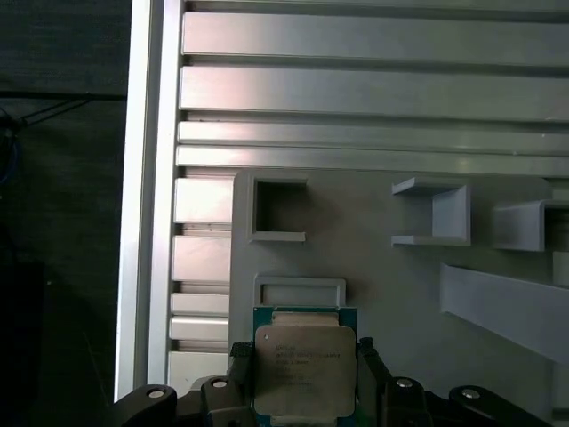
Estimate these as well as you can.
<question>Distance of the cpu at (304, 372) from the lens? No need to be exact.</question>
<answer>148mm or so.</answer>
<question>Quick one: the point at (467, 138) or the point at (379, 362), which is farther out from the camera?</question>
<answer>It would be the point at (467, 138).</answer>
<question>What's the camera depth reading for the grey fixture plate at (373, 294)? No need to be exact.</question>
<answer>Maybe 235mm.</answer>
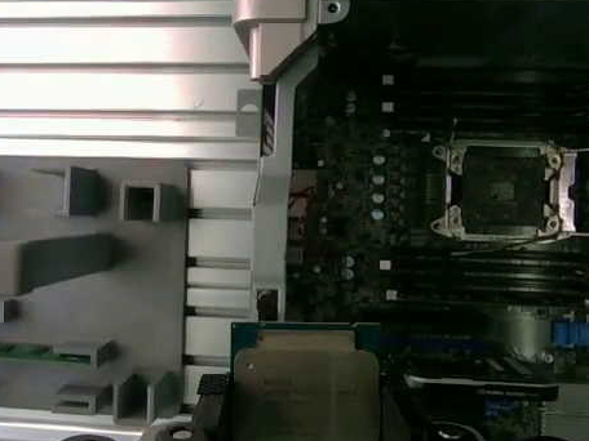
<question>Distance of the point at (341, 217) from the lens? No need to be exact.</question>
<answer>388mm or so.</answer>
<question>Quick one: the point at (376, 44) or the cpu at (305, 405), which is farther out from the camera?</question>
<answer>It would be the point at (376, 44).</answer>
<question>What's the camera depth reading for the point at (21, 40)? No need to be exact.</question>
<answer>Maybe 421mm.</answer>
